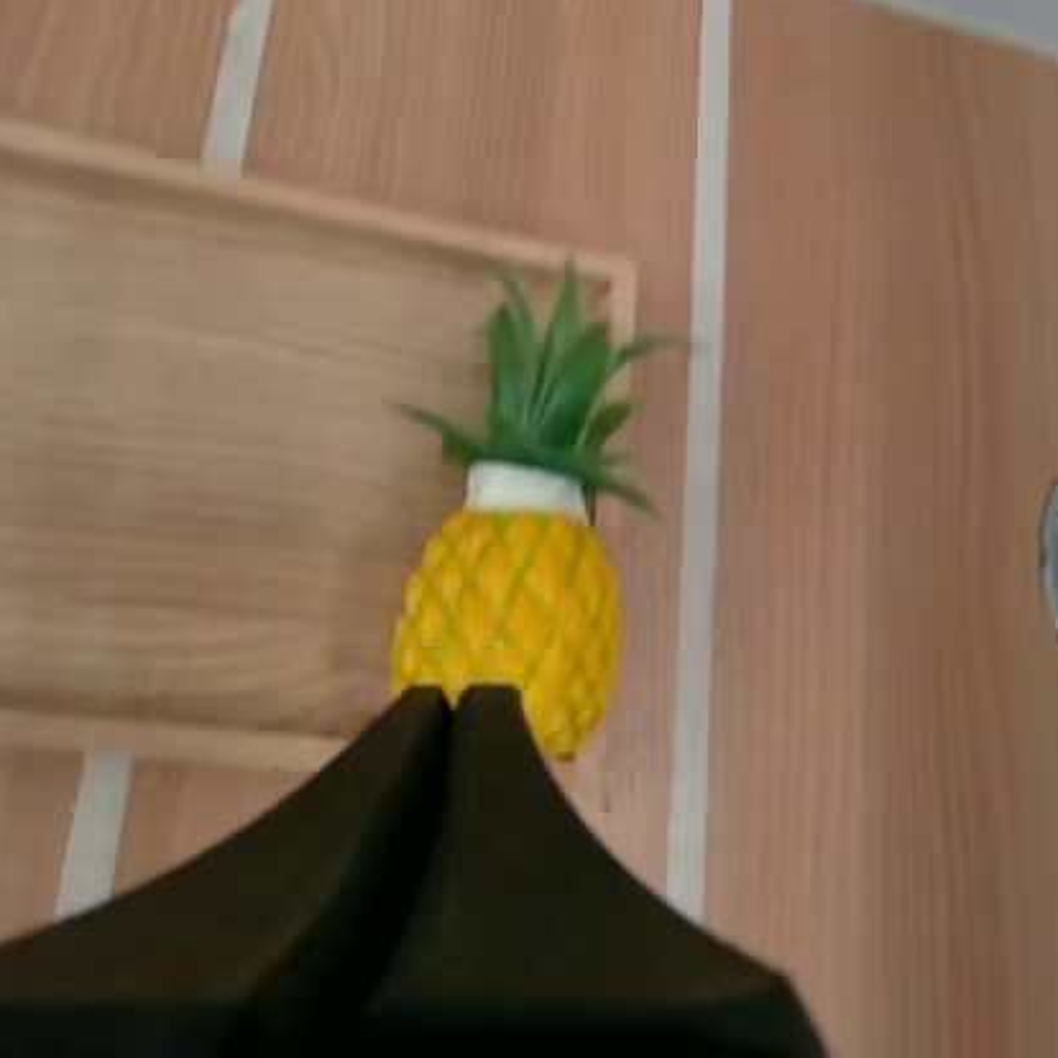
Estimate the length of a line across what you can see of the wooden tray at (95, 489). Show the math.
Physical span ≈ 15.9 cm
Edges: (23, 745), (157, 160)
Span in the image = √((157 − 23)² + (745 − 160)²) = 600 px
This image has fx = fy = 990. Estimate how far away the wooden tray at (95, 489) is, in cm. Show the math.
Depth = focal length × physical span / span in the image = 990 × 15.9 / 600 = 26.2 cm
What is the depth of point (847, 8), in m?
0.397
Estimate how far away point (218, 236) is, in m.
0.292
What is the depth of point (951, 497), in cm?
35.7
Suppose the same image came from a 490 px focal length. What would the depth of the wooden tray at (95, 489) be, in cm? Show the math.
Depth = focal length × physical span / span in the image = 490 × 15.9 / 600 = 13.0 cm
